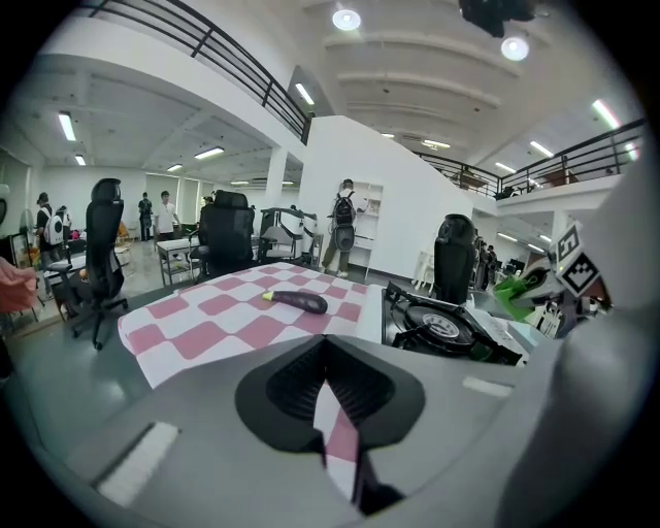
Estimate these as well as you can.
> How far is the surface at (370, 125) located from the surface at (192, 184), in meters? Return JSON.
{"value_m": 7.618}
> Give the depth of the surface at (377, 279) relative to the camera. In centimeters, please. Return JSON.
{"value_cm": 308.6}
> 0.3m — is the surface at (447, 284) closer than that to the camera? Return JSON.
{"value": false}
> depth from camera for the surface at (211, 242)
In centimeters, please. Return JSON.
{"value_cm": 128.7}
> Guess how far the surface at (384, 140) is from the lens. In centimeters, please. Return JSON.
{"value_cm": 275.7}
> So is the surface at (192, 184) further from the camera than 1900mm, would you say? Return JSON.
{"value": true}
